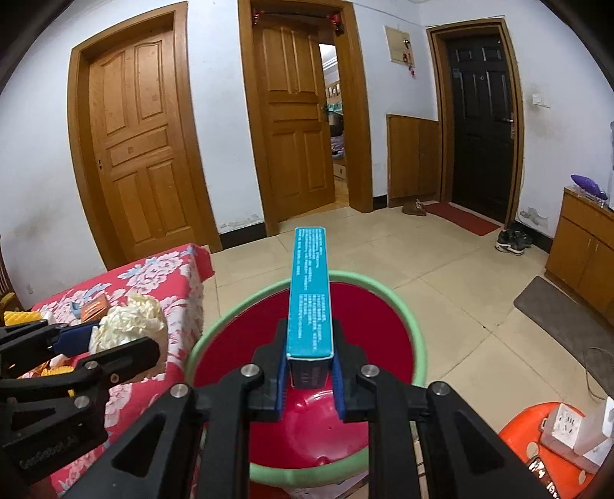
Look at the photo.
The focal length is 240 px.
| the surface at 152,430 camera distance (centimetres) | 5 |
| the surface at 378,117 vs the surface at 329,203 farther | surface at 329,203 |
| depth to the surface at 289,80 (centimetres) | 151 |
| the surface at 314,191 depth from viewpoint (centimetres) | 212 |
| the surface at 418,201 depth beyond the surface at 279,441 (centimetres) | 164 |
